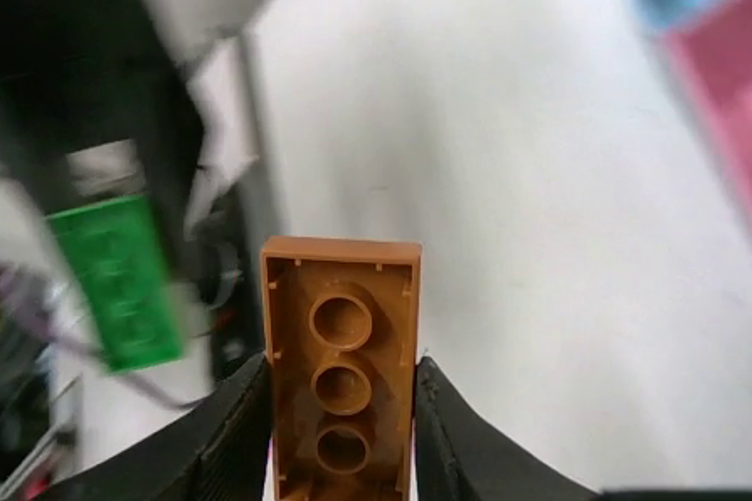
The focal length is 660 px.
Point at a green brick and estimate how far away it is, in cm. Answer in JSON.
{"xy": [108, 242], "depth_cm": 24.2}
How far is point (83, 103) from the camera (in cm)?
27.1
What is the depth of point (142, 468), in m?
0.084
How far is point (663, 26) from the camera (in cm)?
26.9
